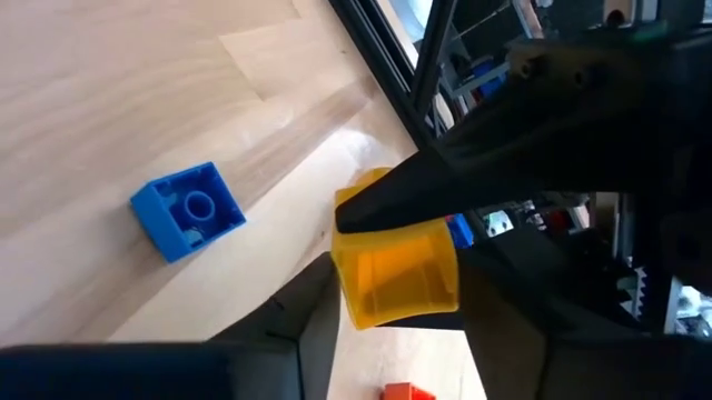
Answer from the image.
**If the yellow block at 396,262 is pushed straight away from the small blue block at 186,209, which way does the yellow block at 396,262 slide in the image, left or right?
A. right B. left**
A

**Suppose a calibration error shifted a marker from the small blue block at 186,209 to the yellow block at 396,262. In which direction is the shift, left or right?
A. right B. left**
A

